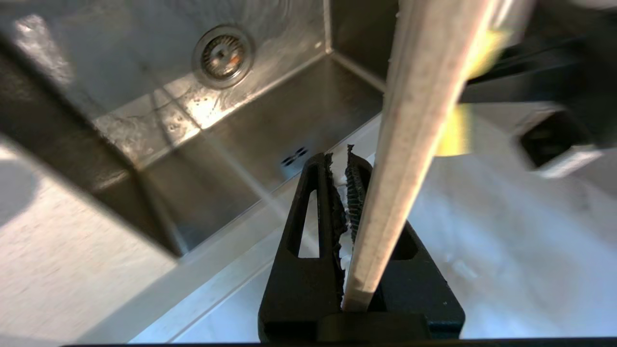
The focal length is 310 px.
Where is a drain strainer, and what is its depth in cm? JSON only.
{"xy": [223, 48], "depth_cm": 52.9}
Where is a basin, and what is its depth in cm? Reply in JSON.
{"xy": [176, 99], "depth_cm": 53.0}
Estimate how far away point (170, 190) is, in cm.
53.7
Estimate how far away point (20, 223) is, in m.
0.26
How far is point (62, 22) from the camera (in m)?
0.37
